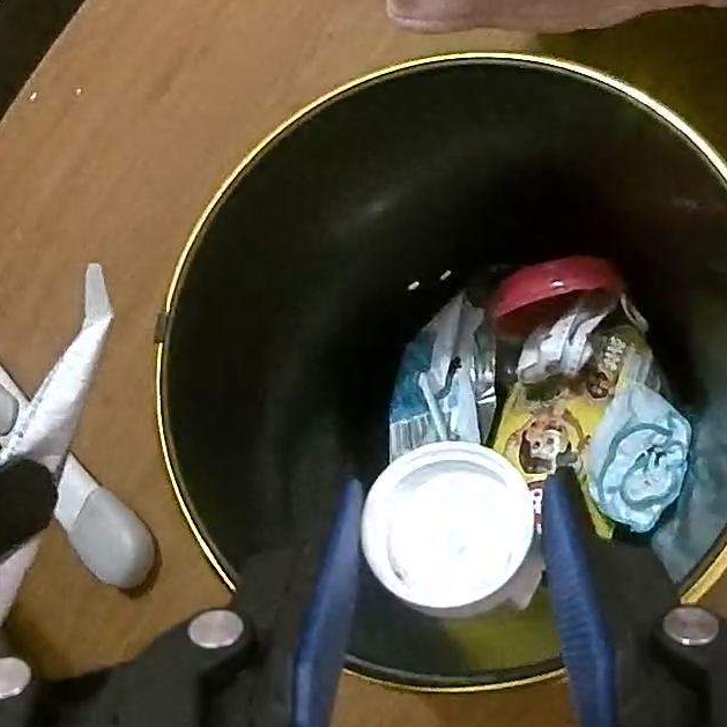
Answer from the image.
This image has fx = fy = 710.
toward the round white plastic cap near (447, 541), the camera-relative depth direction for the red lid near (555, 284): closer
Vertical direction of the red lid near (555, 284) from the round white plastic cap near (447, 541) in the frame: up
